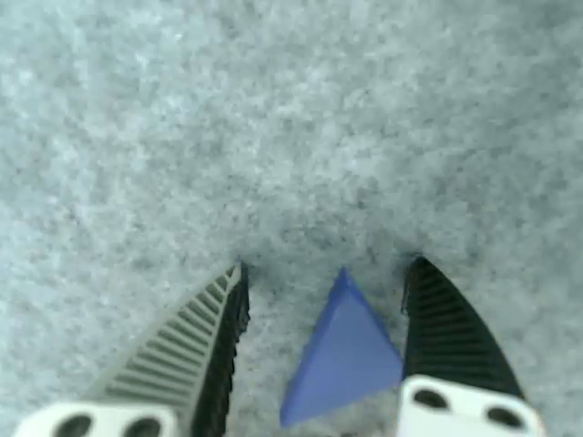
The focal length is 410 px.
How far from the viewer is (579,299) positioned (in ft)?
0.38

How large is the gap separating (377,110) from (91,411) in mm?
82

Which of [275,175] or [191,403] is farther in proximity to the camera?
[275,175]

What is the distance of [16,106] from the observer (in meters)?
0.09

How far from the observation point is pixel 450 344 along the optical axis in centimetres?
8.8

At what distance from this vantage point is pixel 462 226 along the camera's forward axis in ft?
0.34

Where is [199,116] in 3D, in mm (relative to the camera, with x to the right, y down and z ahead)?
(-20, -23, 91)

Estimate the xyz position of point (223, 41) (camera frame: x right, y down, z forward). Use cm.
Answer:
(-1.4, -3.6, 8.5)

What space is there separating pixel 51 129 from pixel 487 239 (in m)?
0.11

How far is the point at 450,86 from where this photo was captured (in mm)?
90

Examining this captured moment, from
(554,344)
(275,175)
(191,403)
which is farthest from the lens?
(554,344)

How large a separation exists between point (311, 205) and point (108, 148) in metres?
0.05

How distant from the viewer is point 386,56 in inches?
3.45

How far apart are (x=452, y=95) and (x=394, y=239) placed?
3.7 cm

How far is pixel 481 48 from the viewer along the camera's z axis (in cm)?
8.7

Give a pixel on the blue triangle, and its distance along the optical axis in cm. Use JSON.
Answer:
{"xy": [342, 350], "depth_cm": 12.1}

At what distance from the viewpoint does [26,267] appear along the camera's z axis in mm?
112

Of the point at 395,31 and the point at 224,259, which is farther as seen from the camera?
the point at 224,259
